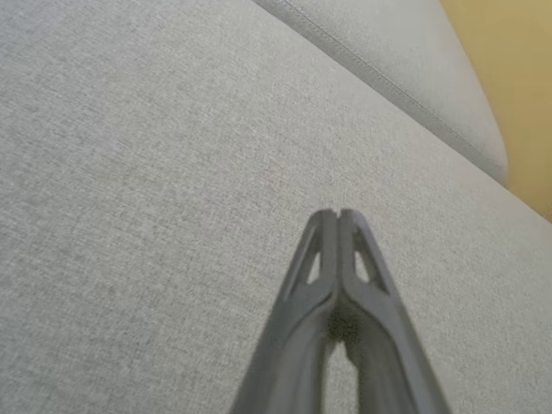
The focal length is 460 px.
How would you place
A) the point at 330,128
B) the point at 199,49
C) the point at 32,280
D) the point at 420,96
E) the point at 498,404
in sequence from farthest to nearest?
the point at 420,96 → the point at 330,128 → the point at 199,49 → the point at 498,404 → the point at 32,280

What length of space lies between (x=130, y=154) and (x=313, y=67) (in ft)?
0.731

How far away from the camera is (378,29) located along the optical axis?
65.8cm

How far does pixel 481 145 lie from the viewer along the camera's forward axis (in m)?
0.707

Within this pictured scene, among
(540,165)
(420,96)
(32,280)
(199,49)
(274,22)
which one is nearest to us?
(32,280)

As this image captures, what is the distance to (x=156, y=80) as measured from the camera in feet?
0.835

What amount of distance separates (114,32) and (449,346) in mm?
260

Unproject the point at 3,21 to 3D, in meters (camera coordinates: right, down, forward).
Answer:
(-0.126, -0.086, 0.221)

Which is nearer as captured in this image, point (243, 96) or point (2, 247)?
point (2, 247)

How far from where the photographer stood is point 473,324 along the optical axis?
28.4 centimetres

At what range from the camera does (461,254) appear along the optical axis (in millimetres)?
326

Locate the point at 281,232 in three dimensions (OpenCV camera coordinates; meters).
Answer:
(0.003, 0.013, 0.237)

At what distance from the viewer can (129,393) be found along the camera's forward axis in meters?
0.163

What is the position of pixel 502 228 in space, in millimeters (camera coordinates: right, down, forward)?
(211, 20, 406)

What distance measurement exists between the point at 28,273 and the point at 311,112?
0.216 m

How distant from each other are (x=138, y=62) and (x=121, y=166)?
7.7cm

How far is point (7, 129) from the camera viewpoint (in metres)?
0.190

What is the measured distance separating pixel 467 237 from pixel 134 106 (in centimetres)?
25.9

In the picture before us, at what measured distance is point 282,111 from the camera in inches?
11.98

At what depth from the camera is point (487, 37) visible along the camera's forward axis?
43.32 inches

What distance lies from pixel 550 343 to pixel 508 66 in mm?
832

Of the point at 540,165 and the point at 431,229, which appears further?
the point at 540,165

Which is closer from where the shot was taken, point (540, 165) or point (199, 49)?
point (199, 49)
